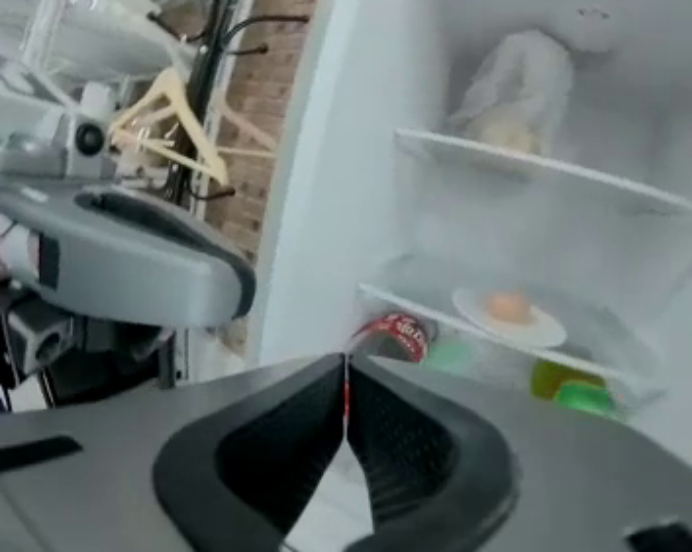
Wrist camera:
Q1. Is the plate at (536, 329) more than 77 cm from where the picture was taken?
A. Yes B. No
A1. B

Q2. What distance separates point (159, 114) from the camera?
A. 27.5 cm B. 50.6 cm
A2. B

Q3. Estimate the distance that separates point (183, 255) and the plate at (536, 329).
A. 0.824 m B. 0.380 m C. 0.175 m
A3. B

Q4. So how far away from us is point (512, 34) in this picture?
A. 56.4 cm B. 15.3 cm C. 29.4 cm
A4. C

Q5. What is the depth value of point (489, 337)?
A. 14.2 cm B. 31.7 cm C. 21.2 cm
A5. B

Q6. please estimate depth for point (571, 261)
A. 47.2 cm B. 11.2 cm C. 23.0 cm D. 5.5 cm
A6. A

